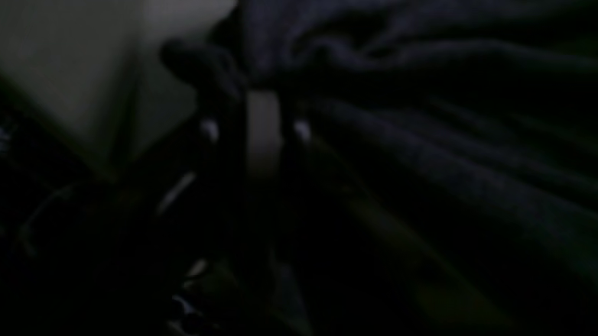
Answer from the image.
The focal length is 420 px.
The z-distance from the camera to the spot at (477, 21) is 179 mm.
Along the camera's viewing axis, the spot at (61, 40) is 166 mm out.
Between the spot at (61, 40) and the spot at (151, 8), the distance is 42 mm.
